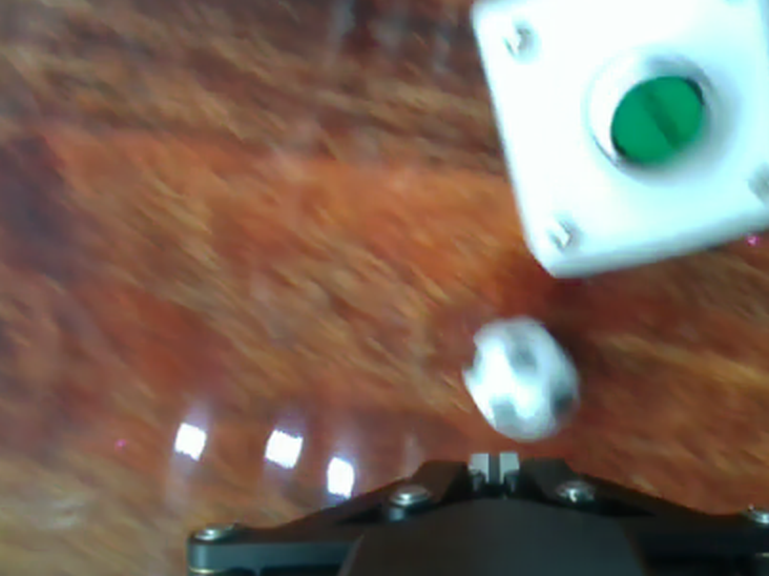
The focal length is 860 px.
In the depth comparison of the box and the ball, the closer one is the box.
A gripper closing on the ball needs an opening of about 0.04 meters.
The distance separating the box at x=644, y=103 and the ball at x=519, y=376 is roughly 0.11 meters.
